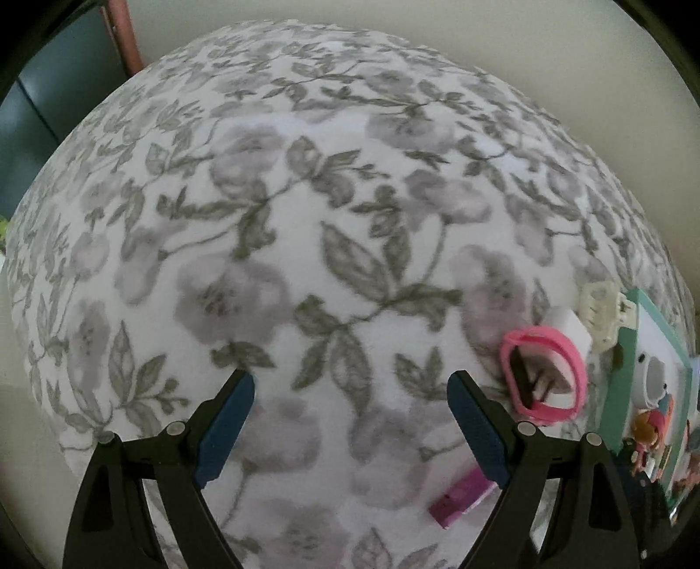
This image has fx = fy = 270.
Say the depth of pixel (453, 225).
0.171 metres.
how far is pixel (276, 435) from pixel (374, 429) in real life
0.052 metres.
What's the camera's distance to pixel (531, 323)?
0.155 metres.
Report the depth value at pixel (308, 109).
0.200 metres.
Estimate the camera's range to pixel (367, 280).
0.155 metres.
